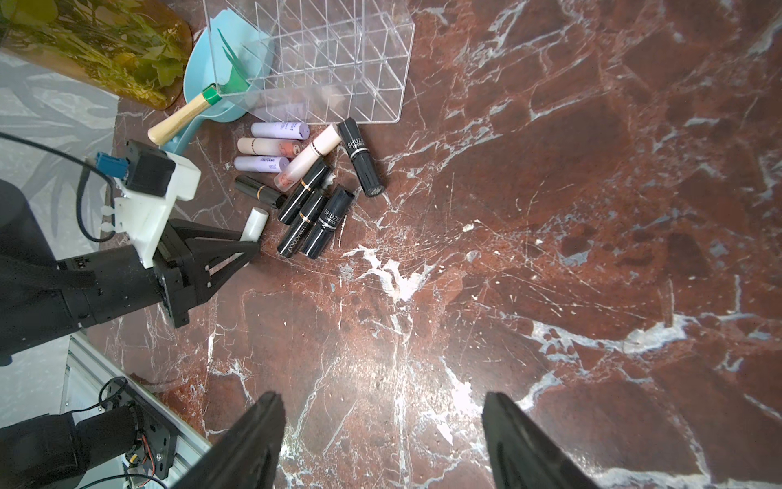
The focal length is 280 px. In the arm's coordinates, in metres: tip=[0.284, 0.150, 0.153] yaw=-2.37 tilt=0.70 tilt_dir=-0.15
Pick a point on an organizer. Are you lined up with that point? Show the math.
Organizer: pixel (324, 56)
Spot straight below the gripper: (464, 325)
Offset right in the image ≈ -0.147 m
Offset up in the image ≈ 0.260 m
Image right, in the arm's axes = (cos(yaw), sin(yaw)) = (cos(-2.37), sin(-2.37)) = (-0.717, -0.697)
Image up, in the arm's axes = (-sin(yaw), cos(yaw)) = (0.697, -0.717)
Move = offset right × image right + offset up × image up = -0.147 × (-0.717, -0.697) + 0.260 × (0.697, -0.717) = (0.287, -0.084) m
Goal = tip + move = (0.284, 0.150) + (0.287, -0.084) = (0.571, 0.066) m
Length of the move = √(0.287² + (-0.084)²) = 0.299 m
Lined up (within 0.02 m)? 0.299 ≥ 0.02, so no
